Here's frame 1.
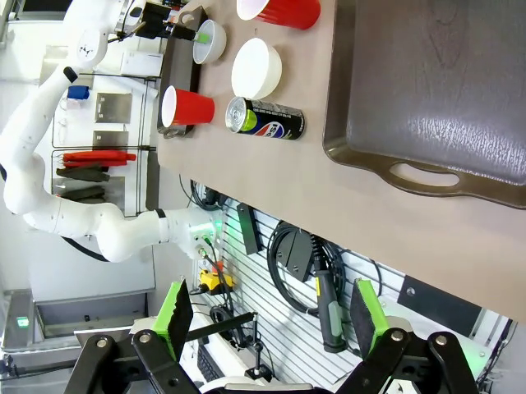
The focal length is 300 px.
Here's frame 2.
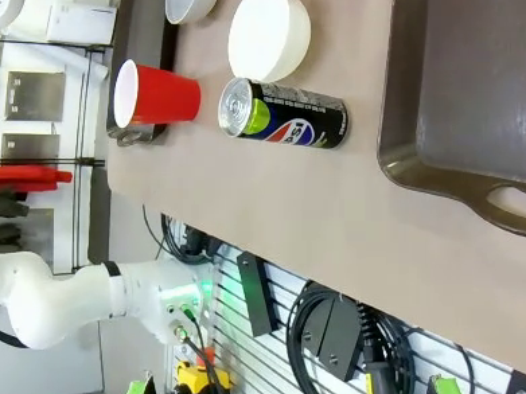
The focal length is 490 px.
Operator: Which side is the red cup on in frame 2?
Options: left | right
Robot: left
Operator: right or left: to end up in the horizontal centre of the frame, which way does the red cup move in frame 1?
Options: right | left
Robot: right
